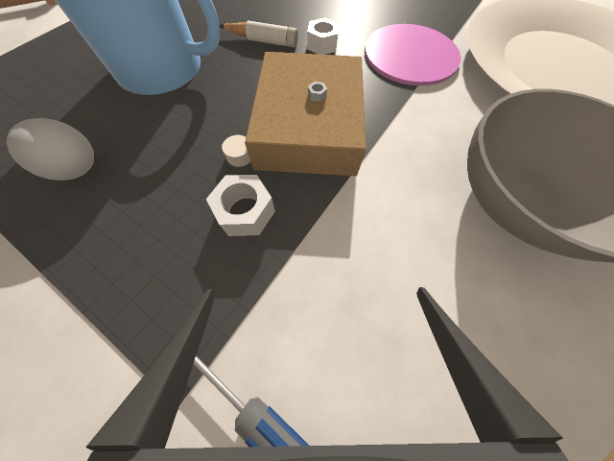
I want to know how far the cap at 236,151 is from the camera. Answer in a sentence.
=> I'd estimate 182mm.
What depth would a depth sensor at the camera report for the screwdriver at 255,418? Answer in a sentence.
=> The depth is 112mm.
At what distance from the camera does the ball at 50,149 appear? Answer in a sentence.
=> Its depth is about 153mm.
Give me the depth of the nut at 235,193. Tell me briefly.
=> Maybe 170mm.
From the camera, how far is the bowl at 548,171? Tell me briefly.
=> About 188mm.
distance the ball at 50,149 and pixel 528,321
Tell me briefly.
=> 334mm or so.
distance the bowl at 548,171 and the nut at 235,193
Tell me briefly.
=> Looks like 252mm.
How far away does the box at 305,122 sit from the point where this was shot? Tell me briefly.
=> About 168mm from the camera.
